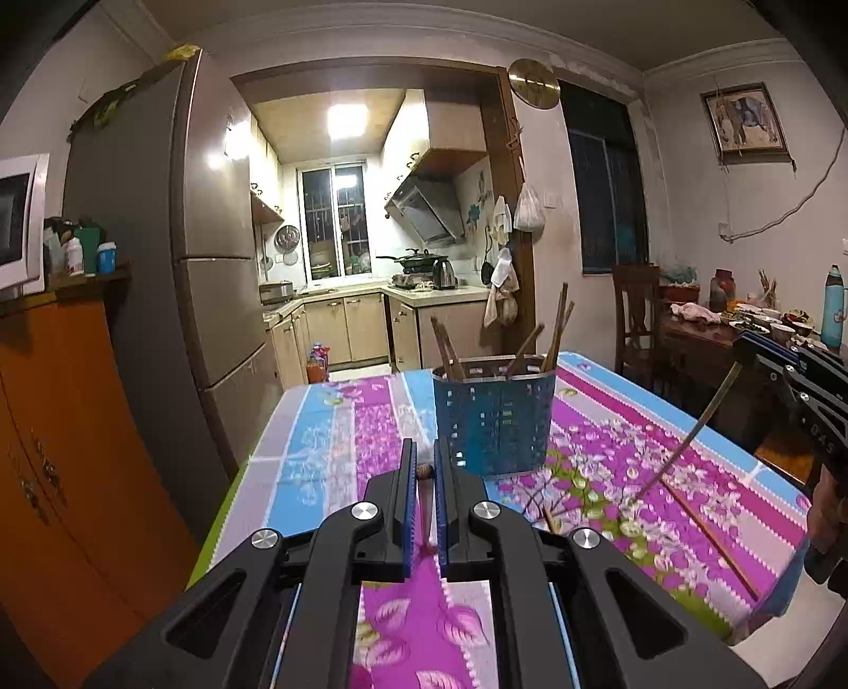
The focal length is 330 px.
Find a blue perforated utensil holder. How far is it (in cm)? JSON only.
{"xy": [493, 422], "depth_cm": 37.6}
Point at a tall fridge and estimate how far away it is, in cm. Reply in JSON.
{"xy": [190, 345], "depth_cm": 70.8}
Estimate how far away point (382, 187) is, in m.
3.191
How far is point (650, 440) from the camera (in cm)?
41.9
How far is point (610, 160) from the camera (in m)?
1.658
